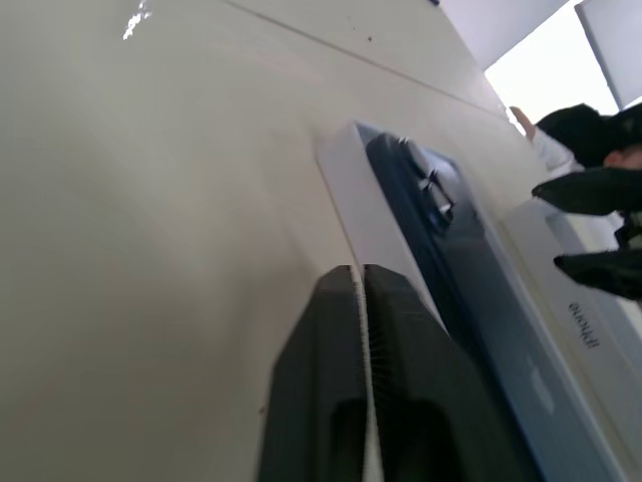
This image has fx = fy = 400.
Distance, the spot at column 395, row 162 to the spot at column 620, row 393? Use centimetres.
23.9 cm
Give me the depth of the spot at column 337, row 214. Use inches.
6.6 in
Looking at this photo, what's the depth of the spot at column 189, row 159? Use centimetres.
12.7 cm
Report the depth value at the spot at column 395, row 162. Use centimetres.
15.4 cm
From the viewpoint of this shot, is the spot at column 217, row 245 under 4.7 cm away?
No
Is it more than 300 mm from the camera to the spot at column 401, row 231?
No
